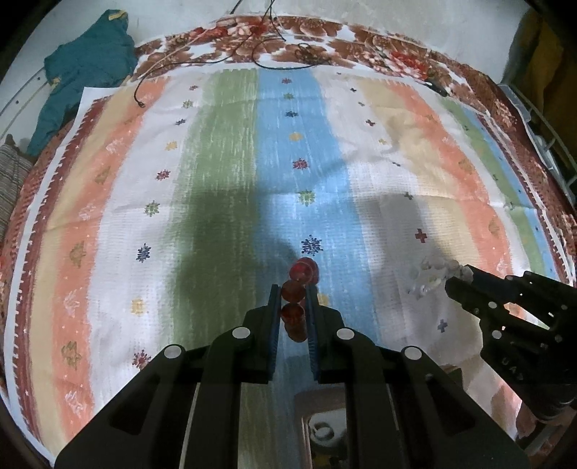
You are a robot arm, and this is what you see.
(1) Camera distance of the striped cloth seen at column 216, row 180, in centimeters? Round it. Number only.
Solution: 26
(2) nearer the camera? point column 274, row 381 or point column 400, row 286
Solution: point column 274, row 381
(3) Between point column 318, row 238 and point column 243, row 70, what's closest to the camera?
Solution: point column 318, row 238
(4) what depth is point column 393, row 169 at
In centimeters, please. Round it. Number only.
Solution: 29
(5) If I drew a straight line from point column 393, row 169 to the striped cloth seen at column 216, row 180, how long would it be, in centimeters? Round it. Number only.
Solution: 25
